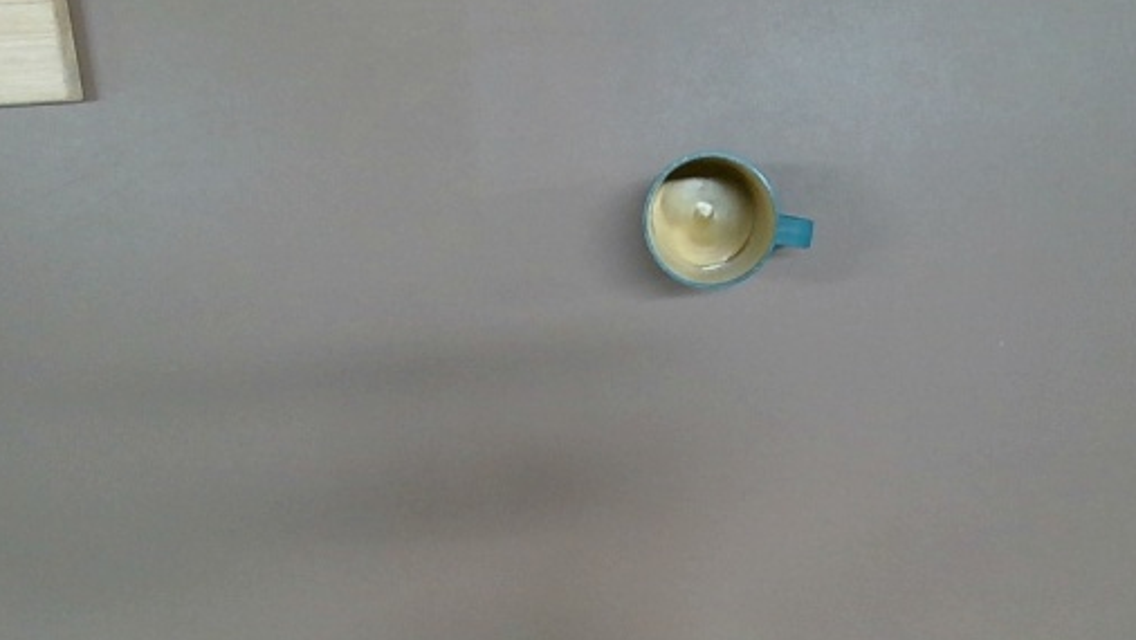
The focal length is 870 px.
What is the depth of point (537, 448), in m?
0.656
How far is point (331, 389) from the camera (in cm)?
65.2
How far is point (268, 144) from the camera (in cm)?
61.7
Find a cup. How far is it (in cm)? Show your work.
Position in the image: (715, 225)
Edges: (652, 250), (772, 188)
Apparent size = √((772 - 652)² + (250 - 188)²) = 135 px
Actual size ≈ 9.1 cm
Distance = focal length · actual size / apparent size = 870 · 9.1 / 135 = 58.6 cm
